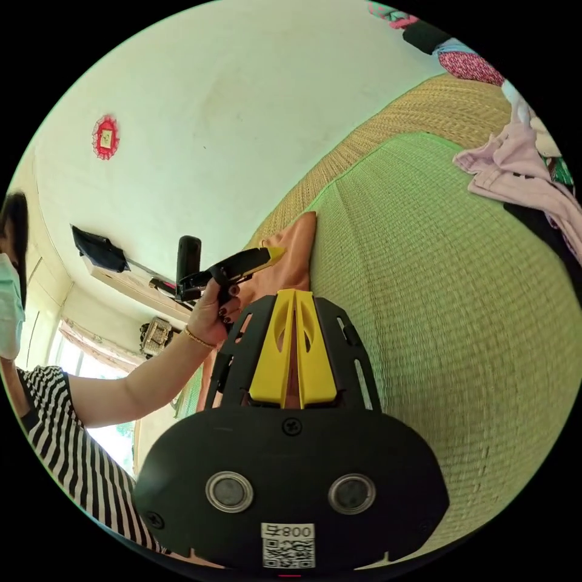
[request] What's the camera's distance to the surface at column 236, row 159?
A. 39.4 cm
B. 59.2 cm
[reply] B
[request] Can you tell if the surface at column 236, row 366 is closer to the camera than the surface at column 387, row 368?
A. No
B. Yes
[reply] B
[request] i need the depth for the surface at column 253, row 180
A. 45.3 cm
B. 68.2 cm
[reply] B
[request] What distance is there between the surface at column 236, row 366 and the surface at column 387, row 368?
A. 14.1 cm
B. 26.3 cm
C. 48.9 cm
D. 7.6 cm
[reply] A
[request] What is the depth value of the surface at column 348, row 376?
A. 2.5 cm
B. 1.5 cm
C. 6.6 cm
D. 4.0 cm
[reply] C
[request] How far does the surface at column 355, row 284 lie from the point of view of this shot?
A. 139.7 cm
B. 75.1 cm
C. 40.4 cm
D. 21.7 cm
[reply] D
